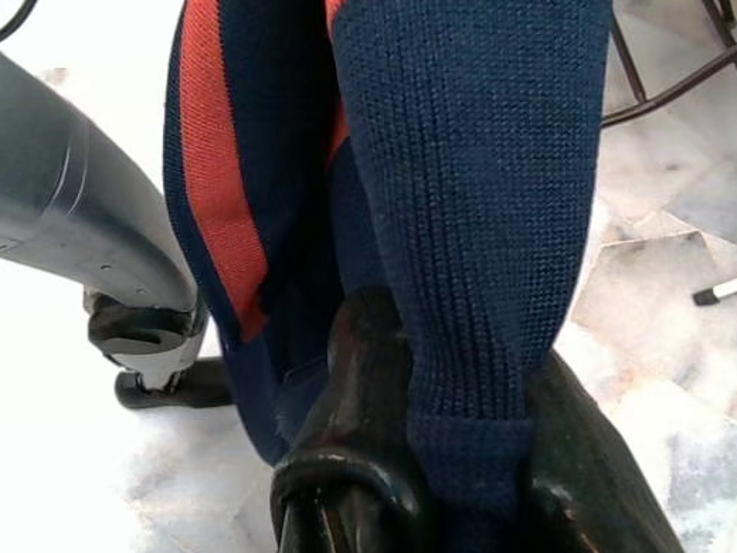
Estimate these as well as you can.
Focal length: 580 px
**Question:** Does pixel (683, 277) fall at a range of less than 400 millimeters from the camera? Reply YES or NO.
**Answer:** NO

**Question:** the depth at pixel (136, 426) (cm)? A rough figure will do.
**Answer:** The depth is 74 centimeters.

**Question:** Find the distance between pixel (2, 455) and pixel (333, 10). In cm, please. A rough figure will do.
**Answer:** About 83 centimeters.

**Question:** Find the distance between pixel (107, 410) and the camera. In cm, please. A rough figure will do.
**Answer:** It's 74 centimeters away.

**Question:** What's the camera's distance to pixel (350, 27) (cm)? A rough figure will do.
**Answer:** The camera is 6 centimeters from pixel (350, 27).

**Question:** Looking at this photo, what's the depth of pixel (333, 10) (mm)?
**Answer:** It's roughly 64 millimeters from the lens.

